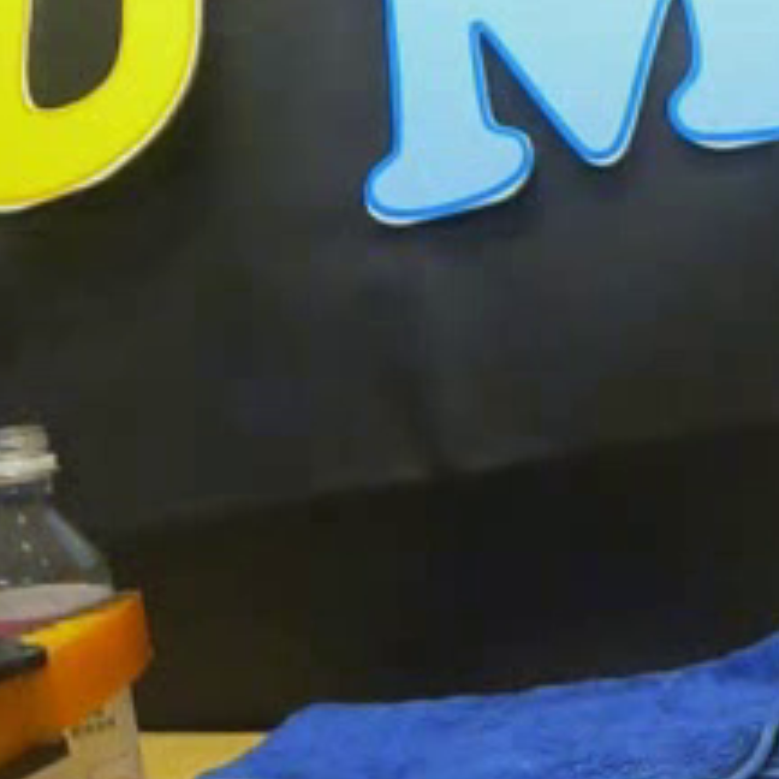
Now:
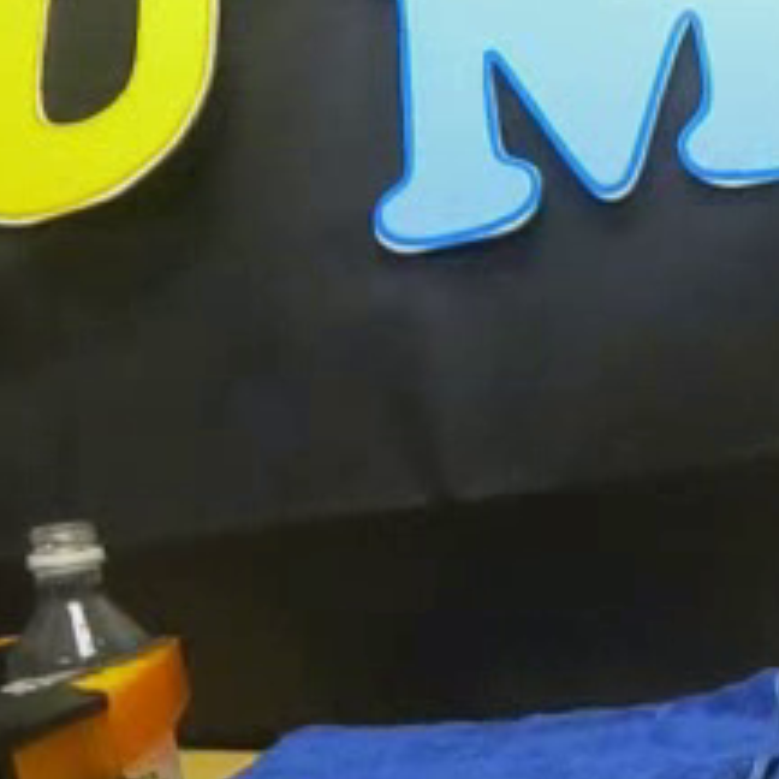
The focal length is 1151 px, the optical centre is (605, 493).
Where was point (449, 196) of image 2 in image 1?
[439, 167]
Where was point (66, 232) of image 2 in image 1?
[56, 217]
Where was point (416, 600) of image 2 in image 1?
[419, 574]
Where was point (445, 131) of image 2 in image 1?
[434, 102]
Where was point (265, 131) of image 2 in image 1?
[253, 108]
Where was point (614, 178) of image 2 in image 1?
[606, 144]
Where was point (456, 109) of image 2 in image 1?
[444, 81]
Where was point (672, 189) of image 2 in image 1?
[664, 153]
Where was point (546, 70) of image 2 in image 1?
[534, 39]
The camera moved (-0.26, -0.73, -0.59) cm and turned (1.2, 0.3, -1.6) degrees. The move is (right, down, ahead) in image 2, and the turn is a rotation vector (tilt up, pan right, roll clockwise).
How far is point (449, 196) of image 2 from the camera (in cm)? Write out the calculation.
In image 1: (439, 167)
Lens distortion: too large to triangulate
Depth by eye: about 69.1 cm
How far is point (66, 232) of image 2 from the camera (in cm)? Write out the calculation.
In image 1: (56, 217)
Lens distortion: too large to triangulate
Depth by eye: about 75.4 cm
